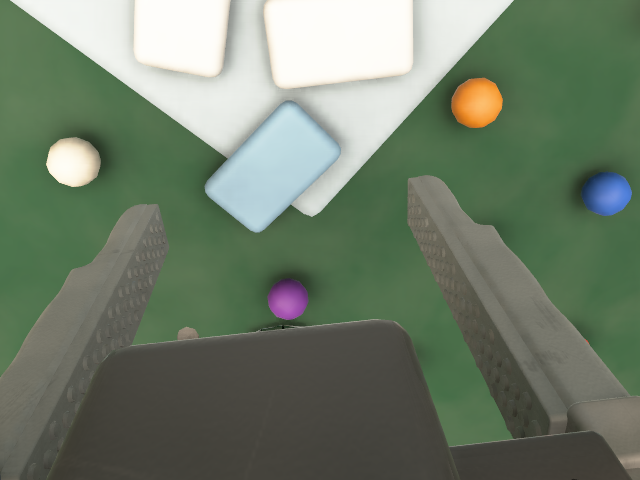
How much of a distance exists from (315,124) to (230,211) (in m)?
0.047

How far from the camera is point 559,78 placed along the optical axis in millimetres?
191

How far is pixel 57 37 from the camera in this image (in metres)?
0.172

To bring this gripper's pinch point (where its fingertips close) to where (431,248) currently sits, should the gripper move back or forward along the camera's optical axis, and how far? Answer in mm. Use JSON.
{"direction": "back", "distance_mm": 29}

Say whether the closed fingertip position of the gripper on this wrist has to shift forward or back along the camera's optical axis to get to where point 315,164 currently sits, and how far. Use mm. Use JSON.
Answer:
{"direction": "forward", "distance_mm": 21}

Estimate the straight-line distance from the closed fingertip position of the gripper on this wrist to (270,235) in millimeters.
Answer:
48

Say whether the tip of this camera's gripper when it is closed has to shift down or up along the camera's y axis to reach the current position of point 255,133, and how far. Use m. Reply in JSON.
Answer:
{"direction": "up", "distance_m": 0.030}

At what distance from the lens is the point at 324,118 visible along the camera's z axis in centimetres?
19.0

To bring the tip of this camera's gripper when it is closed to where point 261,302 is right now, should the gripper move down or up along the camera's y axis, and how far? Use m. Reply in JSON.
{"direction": "down", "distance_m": 0.038}

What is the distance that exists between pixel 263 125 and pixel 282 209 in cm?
3.4

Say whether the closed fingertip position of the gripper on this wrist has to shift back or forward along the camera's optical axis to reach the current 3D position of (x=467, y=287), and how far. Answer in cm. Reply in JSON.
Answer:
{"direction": "back", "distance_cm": 5.6}

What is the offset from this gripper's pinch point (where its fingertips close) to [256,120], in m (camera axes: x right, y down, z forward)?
(-0.013, -0.036, 0.021)

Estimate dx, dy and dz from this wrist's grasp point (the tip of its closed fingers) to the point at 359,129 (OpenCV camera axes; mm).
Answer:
(26, -33, 25)

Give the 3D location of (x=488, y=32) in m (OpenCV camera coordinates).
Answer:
(0.061, -0.075, 0.181)

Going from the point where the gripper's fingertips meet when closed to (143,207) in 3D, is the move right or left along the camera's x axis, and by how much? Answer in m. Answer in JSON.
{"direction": "left", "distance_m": 0.045}

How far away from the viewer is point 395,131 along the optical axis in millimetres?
196

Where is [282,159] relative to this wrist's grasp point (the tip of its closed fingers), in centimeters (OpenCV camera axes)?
(-0.3, -2.1, 1.9)

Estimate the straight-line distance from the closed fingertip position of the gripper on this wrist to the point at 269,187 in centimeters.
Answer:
2.8

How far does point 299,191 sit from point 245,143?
0.089 feet

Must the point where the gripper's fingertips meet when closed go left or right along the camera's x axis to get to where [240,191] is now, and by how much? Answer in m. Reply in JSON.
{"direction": "left", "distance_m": 0.019}
